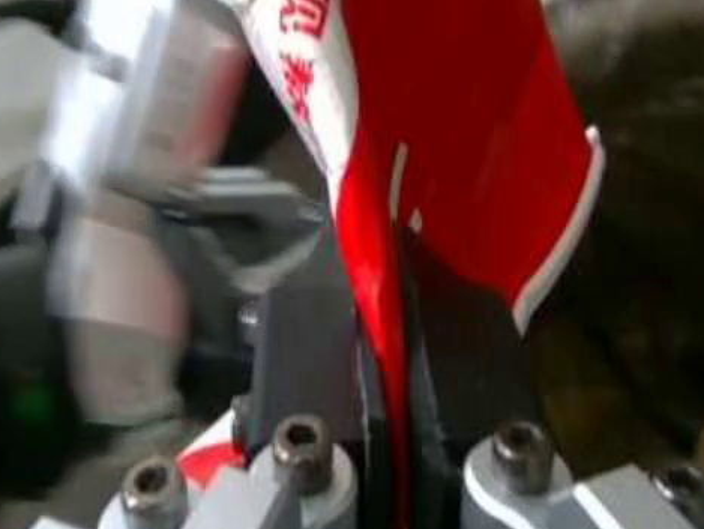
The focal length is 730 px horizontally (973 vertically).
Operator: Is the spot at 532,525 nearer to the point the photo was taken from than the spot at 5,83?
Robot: yes
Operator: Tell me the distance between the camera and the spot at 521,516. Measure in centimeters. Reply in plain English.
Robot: Roughly 8.9 cm.
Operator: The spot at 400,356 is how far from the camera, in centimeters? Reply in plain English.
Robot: That's 11.2 cm.
